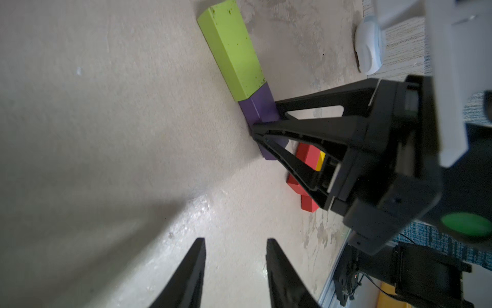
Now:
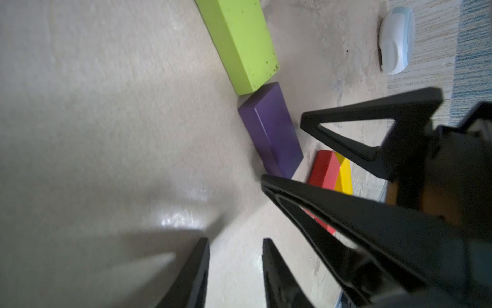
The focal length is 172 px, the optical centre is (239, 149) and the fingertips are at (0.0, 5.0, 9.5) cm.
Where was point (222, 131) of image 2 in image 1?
[219, 115]
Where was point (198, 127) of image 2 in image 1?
[201, 111]
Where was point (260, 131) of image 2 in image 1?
[254, 114]
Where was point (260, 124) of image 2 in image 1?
[255, 109]
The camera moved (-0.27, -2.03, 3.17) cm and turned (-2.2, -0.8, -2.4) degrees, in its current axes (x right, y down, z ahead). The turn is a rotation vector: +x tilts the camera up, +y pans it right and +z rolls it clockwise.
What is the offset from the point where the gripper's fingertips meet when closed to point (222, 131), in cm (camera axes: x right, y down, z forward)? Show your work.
Same point in image 1: (219, 115)
Lens distortion: small, but non-square pixels can throw off triangulation
Estimated depth ≈ 10.0 cm
Right of the camera = (x − centre x) × depth ÷ focal length = (222 − 239) × 10.0 ÷ 172 = -1.0 cm
Down from the camera = (y − centre y) × depth ÷ focal length = (131 − 149) × 10.0 ÷ 172 = -1.0 cm
From the fingertips = (right, down, depth) − fingertips = (-1.0, -1.0, 10.0) − (0.0, 5.0, 9.5) = (-1.0, -6.0, 0.5) cm
If I closed now, would that point be between the fingertips? no
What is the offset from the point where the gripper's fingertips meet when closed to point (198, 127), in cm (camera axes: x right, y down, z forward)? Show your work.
Same point in image 1: (201, 111)
Lens distortion: small
With the camera's turn undone = (201, 111) rotated by (2.2, 0.8, 2.4) degrees = (205, 103)
Disparity in y = 103 − 127 = -24 px
Pixels from centre = 103 − 149 = -46 px
Depth = (focal length × move down − pixels from centre × move ahead) ÷ disparity = (172 × (-2.03) − (-46) × 3.17) ÷ (-24) = (-349.16 − (-145.82)) ÷ (-24) = -203.34 ÷ (-24) = 8.5 cm
Right of the camera = (x − centre x) × depth ÷ focal length = (198 − 239) × 8.5 ÷ 172 = -2.0 cm
Down from the camera = (y − centre y) × depth ÷ focal length = (127 − 149) × 8.5 ÷ 172 = -1.1 cm
From the fingertips = (right, down, depth) − fingertips = (-2.0, -1.1, 8.5) − (0.0, 5.0, 9.5) = (-2.0, -6.1, -1.0) cm
If I closed now, would that point be between the fingertips? no
